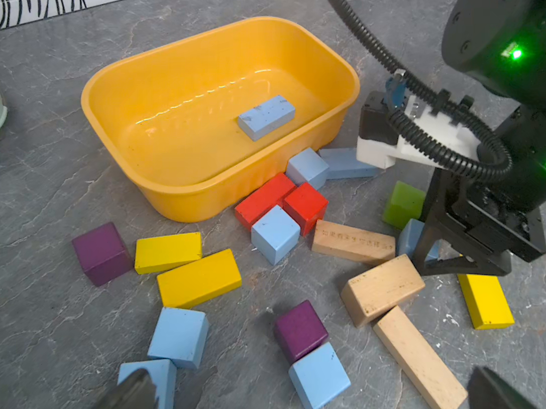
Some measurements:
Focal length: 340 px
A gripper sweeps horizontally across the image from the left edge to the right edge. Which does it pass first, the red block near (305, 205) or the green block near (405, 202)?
the red block
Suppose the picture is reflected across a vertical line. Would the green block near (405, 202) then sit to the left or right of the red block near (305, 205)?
left
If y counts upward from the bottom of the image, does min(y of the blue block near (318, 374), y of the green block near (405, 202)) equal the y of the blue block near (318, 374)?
yes
